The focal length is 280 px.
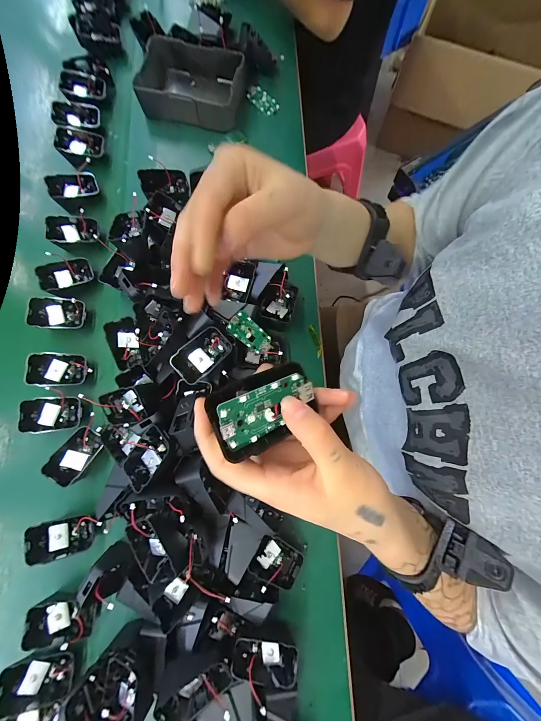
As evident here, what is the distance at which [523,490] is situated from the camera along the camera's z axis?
168 millimetres

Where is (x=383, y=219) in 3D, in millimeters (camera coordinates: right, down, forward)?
(109, -136, 270)

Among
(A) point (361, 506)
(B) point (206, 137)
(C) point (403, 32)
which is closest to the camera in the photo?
(A) point (361, 506)

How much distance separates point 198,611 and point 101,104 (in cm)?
77.8

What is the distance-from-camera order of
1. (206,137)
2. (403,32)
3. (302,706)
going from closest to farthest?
(302,706), (206,137), (403,32)

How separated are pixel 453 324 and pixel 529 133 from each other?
136 mm

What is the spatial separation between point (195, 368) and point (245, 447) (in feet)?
0.633

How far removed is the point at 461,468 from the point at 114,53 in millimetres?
874

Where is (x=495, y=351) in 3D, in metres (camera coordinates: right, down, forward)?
(0.147, -0.006, 0.182)

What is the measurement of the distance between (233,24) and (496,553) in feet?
2.825

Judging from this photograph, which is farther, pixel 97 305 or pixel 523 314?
pixel 97 305

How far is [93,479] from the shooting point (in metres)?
0.388

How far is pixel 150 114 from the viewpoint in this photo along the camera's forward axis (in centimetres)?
48.7

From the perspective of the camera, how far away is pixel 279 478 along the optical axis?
6.67 inches

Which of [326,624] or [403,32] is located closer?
[326,624]

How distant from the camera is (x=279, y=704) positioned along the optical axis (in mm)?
295

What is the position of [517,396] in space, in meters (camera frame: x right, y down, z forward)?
(0.153, 0.022, 0.173)

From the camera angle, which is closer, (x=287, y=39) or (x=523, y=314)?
(x=523, y=314)

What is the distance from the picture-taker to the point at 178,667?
283mm

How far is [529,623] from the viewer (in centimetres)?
20.3

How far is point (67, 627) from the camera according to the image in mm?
334

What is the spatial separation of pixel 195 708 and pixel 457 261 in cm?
48.4

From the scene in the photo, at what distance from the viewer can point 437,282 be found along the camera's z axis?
0.233 meters
